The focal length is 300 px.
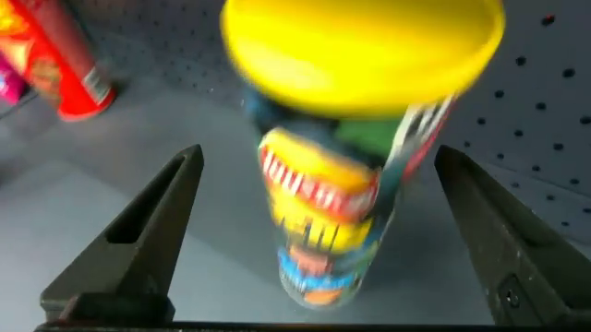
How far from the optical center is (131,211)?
0.086 m

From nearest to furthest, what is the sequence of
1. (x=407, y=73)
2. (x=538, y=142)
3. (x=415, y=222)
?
(x=407, y=73), (x=538, y=142), (x=415, y=222)

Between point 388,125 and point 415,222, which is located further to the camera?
point 415,222

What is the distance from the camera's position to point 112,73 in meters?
0.409

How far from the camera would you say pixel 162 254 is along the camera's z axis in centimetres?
8.7

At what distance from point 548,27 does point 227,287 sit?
0.277 meters

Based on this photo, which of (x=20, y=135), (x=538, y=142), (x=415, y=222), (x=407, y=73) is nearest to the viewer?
(x=407, y=73)

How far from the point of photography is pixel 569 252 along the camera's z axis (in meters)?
0.074

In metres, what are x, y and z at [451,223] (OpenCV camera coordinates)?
(0.136, 0.050, 0.269)

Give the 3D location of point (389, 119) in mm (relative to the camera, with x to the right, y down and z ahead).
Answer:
(21, -11, 68)

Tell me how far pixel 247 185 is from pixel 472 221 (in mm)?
229

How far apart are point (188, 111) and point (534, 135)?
0.341 meters

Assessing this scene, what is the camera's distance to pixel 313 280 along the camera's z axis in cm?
16.7

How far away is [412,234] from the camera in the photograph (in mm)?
263

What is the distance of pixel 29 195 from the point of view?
0.294 metres

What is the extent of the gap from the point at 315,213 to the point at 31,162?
1.162 feet

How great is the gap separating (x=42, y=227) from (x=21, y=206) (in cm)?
3.8

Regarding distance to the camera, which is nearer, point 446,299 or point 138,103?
point 446,299

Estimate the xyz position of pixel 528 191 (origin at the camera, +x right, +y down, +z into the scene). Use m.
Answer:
(0.193, 0.020, 0.253)

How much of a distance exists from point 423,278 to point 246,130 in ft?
0.759

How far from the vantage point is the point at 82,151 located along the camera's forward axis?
32.7 centimetres

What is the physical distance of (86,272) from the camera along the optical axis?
69 millimetres

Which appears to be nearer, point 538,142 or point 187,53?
point 538,142
